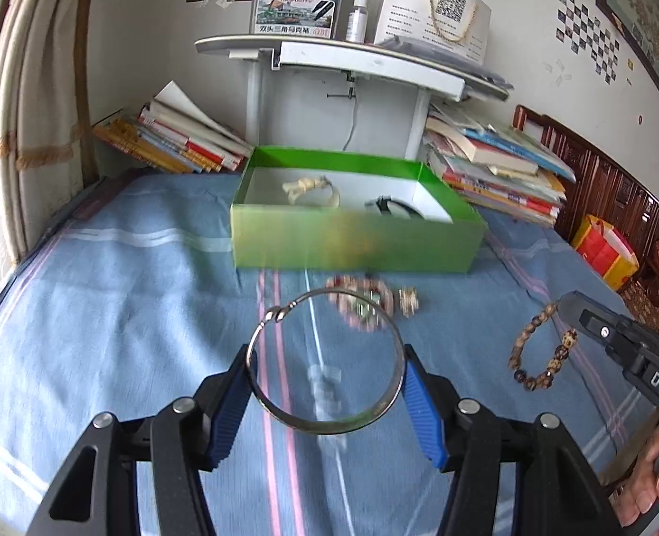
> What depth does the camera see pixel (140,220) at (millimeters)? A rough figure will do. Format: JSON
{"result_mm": 339}
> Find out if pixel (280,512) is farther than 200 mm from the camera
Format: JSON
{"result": false}
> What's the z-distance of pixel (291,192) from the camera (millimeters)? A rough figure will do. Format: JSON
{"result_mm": 341}
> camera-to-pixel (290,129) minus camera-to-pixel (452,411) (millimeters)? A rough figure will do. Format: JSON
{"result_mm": 526}
